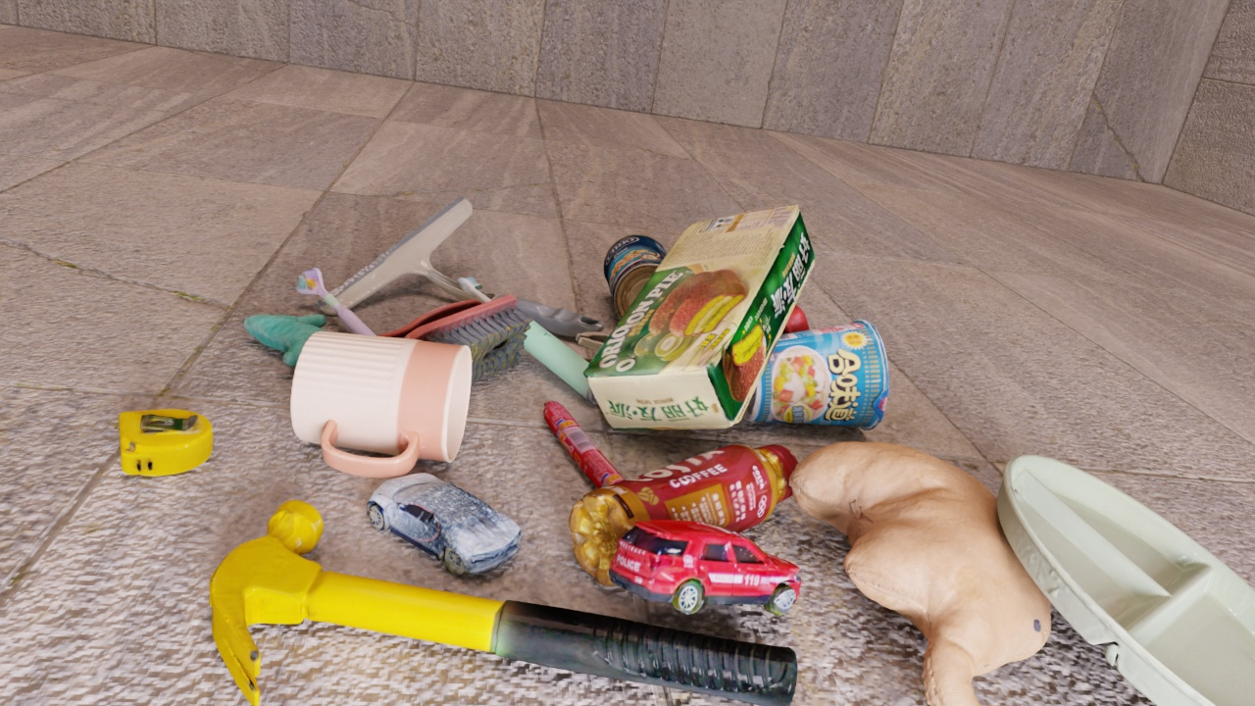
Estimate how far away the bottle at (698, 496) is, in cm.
58.1
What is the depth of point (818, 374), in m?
0.724
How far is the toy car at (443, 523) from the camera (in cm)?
54.8
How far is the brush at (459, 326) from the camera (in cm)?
75.3
